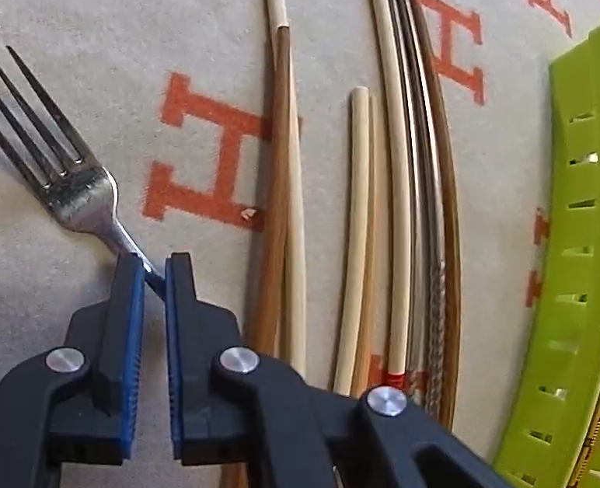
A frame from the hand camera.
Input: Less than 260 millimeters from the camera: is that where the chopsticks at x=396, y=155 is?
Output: yes
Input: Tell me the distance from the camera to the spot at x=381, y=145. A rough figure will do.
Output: 169 millimeters
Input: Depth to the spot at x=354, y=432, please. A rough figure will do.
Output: 79 millimeters
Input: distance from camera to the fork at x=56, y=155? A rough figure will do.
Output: 121 millimeters
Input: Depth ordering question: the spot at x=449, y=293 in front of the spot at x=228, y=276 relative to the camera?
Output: no
